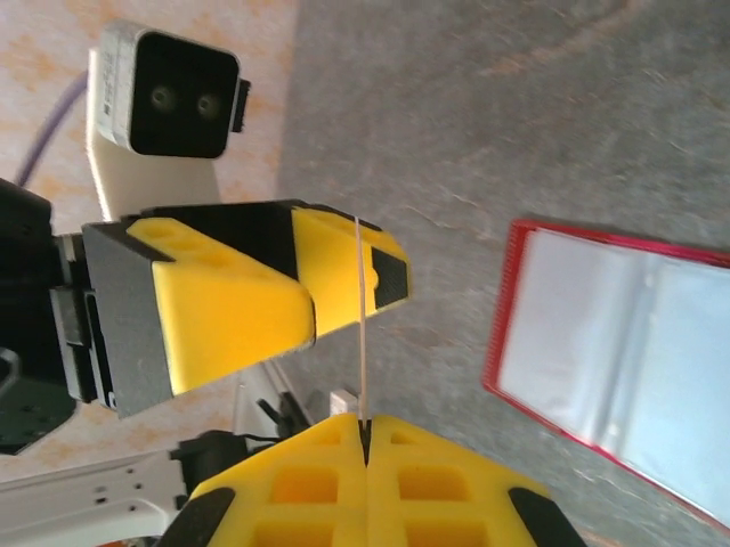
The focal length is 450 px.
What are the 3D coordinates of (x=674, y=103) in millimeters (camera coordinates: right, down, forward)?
(128, -70, 185)

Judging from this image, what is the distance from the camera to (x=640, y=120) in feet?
0.646

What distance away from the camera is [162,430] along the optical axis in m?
0.751

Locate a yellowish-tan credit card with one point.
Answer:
[363, 331]

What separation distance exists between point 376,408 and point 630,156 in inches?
11.18

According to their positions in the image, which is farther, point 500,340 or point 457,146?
point 457,146

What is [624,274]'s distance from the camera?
7.74 inches

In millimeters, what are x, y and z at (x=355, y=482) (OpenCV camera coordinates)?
(-2, 31, 65)

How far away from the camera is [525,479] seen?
0.066 m

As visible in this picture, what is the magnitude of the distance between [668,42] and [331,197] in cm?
32.7

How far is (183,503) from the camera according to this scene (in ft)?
1.333

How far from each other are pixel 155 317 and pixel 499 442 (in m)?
0.229

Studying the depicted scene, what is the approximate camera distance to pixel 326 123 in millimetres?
476

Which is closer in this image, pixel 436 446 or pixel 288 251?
pixel 436 446

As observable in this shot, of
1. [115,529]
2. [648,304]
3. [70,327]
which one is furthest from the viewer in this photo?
[115,529]

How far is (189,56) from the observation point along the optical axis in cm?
15.4

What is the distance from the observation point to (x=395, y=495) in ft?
0.203

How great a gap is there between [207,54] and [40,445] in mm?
712
